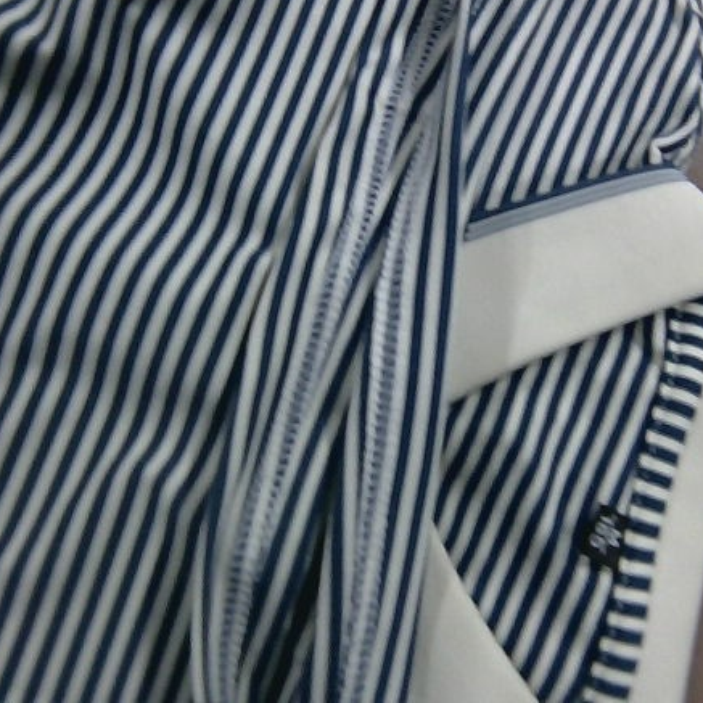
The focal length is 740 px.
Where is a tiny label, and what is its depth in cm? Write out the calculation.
Pixel: (602, 533)
Edge pixels: (594, 564), (611, 507)
Size in the image = sqrt((611 - 594)^2 + (564 - 507)^2) = 59 px
Real size ≈ 1.5 cm
Depth = focal length * real size / size in the image = 740 * 1.5 / 59 = 18.8 cm
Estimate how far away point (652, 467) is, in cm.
20.0
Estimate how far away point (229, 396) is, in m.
0.182
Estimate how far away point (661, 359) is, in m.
0.205
